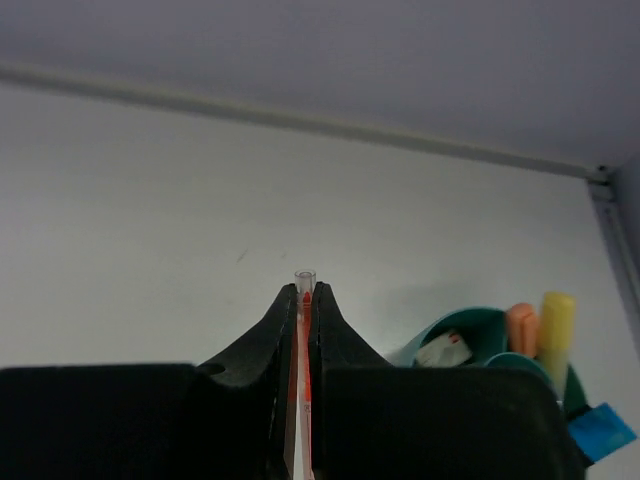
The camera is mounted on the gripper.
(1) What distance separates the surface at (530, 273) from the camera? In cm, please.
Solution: 46 centimetres
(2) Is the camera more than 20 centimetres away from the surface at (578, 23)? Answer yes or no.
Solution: yes
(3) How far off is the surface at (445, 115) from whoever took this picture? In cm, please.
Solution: 53 centimetres
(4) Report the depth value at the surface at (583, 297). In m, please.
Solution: 0.46 metres
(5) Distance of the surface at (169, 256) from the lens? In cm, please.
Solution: 41 centimetres
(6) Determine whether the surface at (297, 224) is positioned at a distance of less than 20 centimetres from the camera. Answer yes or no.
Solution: no
